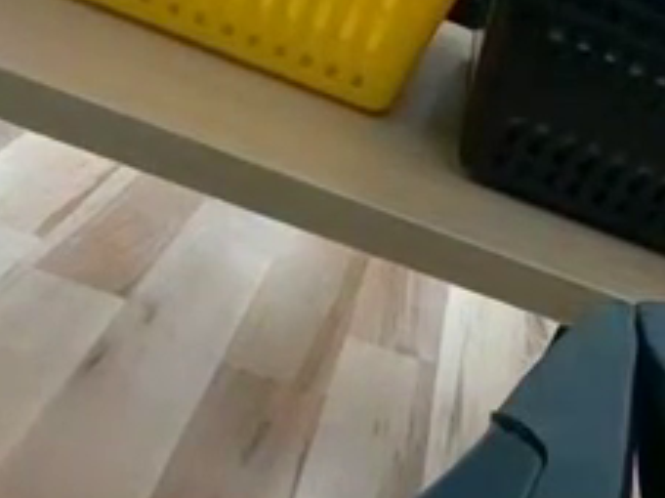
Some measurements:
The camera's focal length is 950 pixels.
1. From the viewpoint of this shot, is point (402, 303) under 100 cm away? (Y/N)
Y.
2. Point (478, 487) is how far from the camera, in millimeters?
About 64 mm.
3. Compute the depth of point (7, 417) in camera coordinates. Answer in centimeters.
About 34.9 cm.
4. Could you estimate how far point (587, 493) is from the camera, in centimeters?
About 6.1 cm.
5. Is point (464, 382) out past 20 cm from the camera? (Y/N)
Y.
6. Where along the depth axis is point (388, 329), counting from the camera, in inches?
About 18.4 in.
